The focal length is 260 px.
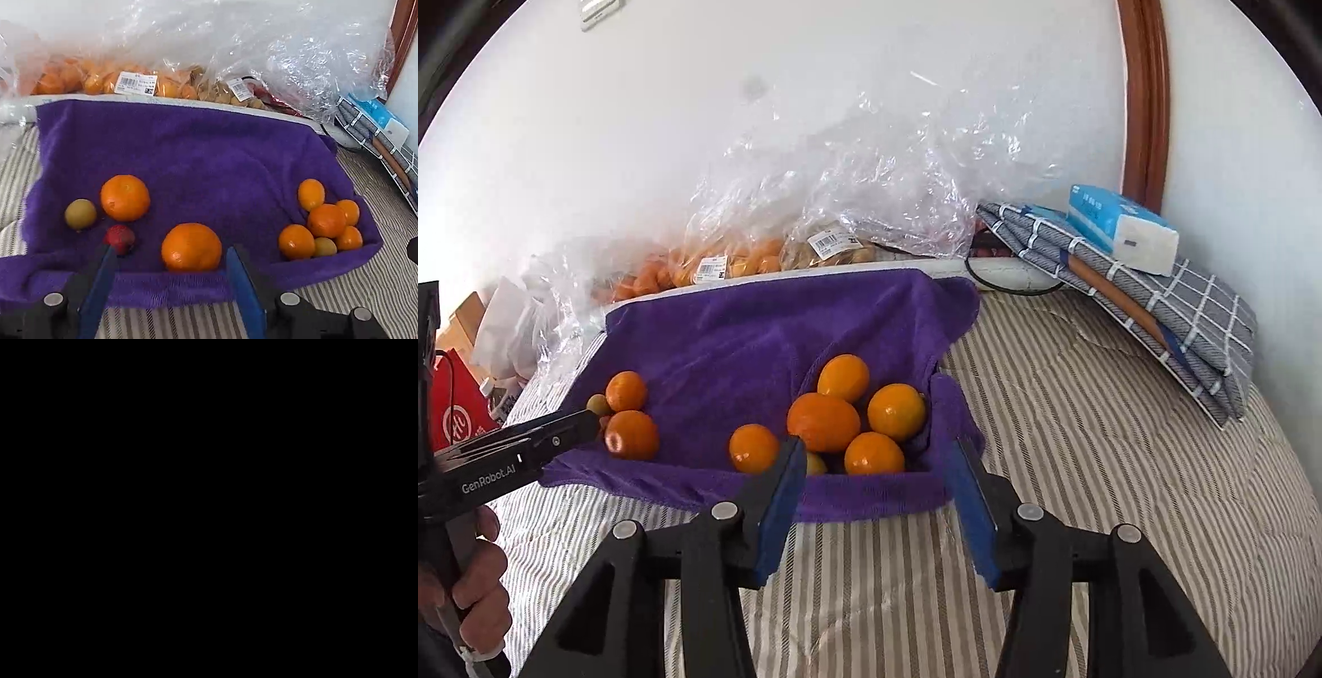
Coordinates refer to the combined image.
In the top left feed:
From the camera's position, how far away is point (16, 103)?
228 millimetres

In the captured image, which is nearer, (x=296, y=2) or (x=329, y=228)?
(x=329, y=228)

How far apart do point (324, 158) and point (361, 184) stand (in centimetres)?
10.8

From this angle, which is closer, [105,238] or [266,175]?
[105,238]

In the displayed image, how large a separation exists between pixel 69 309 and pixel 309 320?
7.6 centimetres

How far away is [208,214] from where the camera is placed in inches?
9.27

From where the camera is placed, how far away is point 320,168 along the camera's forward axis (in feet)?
1.061

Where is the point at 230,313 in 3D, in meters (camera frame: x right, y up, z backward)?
(0.020, -0.110, -0.176)

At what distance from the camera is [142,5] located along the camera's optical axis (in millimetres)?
331

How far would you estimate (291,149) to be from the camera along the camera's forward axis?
330mm

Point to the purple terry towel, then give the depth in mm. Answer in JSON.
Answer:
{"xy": [184, 152], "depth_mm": 285}

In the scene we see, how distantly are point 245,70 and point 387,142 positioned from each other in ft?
0.891

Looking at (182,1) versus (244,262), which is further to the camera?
(182,1)

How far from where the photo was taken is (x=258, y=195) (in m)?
0.269

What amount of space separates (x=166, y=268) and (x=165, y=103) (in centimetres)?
19.6

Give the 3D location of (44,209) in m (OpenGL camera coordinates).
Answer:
(-0.118, -0.028, -0.157)

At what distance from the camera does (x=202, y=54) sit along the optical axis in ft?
1.271

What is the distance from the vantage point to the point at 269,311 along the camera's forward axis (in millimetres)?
72
